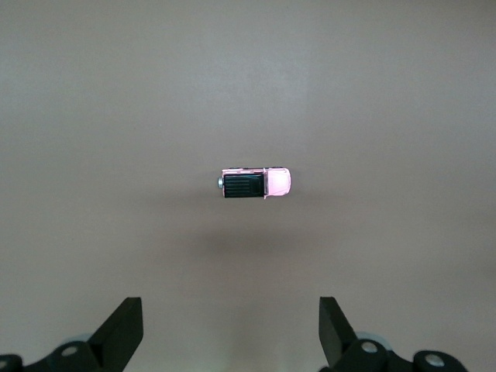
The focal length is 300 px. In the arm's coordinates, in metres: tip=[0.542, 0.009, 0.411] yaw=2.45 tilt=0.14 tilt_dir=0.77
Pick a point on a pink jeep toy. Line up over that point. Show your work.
Pink jeep toy: pixel (238, 182)
Spot straight below the gripper: (247, 177)
Offset right in the picture ≈ -0.016 m
Offset up in the picture ≈ -0.008 m
Picture right, in the arm's axes = (cos(yaw), sin(yaw)) = (cos(2.45), sin(2.45)) = (-0.770, 0.638)
Picture up, in the arm's axes = (-sin(yaw), cos(yaw)) = (-0.638, -0.770)
Move = offset right · picture right + offset up · picture up = -0.016 · (-0.770, 0.638) + (-0.008) · (-0.638, -0.770) = (0.017, -0.004) m
Goal = tip + move = (0.542, 0.009) + (0.017, -0.004) = (0.559, 0.005) m
Length of the move = √(0.017² + (-0.004)²) = 0.017 m
Already lined up (within 0.02 m)? 0.017 < 0.02, so yes
